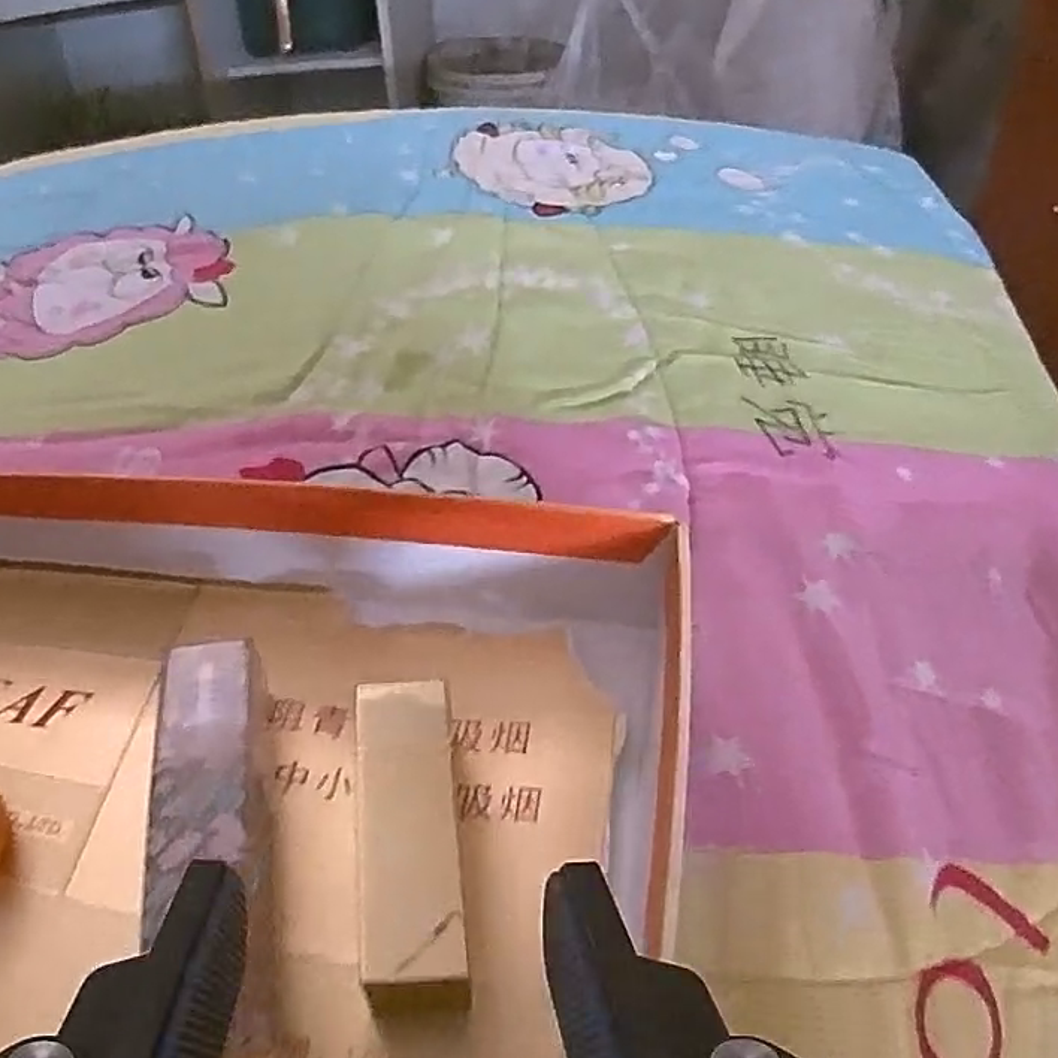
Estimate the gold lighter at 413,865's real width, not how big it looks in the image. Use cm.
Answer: 1.8 centimeters.
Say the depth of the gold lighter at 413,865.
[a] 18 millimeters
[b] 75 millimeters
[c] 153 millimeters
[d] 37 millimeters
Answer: [c]
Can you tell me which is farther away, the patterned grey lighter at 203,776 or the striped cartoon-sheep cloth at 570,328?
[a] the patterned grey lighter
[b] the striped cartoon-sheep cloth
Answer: [b]
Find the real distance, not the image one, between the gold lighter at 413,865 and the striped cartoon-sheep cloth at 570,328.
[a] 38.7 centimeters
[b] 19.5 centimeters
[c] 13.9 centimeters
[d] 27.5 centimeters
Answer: [b]
